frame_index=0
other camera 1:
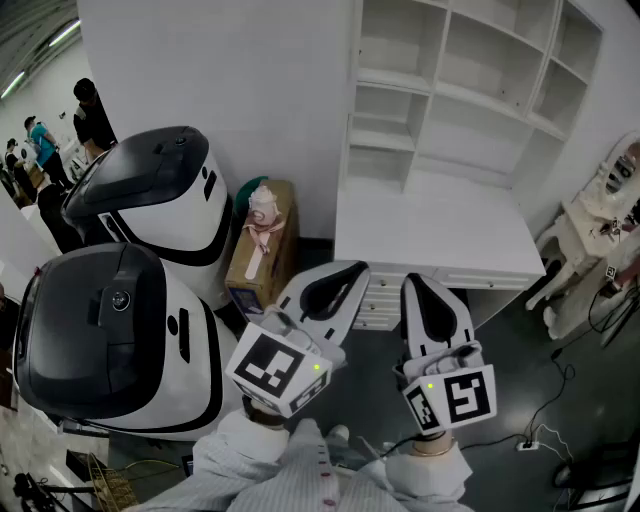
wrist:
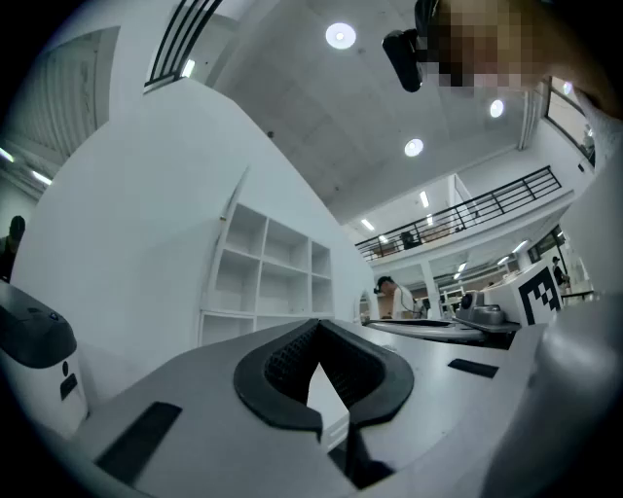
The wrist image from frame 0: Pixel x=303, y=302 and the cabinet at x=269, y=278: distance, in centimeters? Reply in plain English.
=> Straight line: 32.1 centimetres.
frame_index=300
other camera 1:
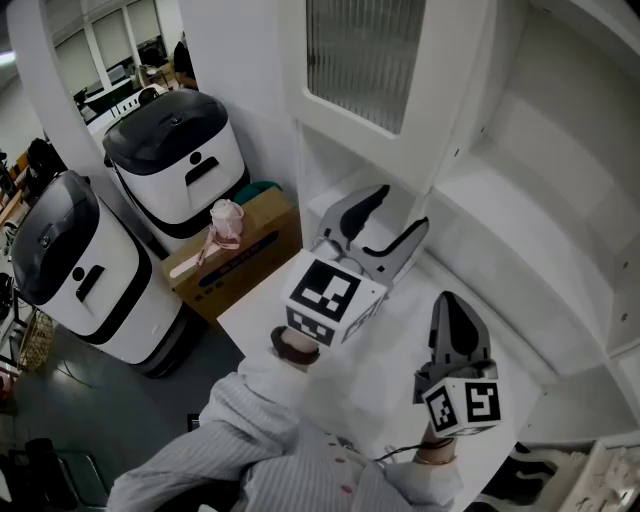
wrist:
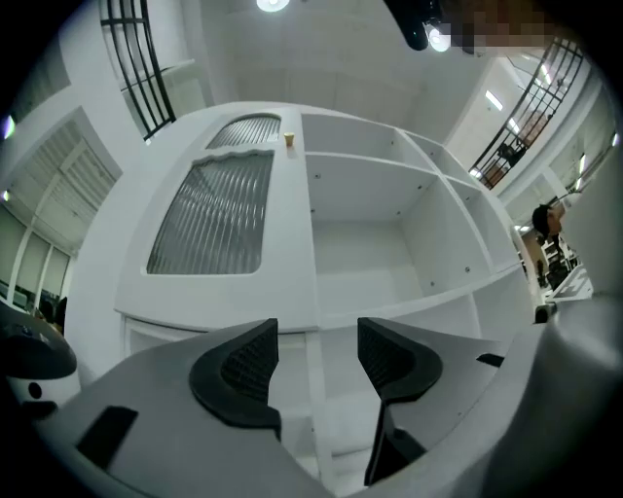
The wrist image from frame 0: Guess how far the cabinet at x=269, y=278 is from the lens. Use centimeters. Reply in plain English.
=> Its depth is about 111.0 centimetres.
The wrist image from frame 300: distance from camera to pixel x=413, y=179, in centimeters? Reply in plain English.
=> Somewhere near 34.7 centimetres.
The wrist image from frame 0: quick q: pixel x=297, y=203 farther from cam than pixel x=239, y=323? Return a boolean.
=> true
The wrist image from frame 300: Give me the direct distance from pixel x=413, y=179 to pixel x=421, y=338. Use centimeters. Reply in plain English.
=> Estimated: 44.4 centimetres.
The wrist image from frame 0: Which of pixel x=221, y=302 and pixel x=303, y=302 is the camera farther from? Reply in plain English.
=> Pixel x=303, y=302 is further away.
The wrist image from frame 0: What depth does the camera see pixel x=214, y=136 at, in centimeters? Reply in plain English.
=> 109.0 centimetres.
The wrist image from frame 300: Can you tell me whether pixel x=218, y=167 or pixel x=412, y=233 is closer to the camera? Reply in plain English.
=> Should be pixel x=218, y=167.
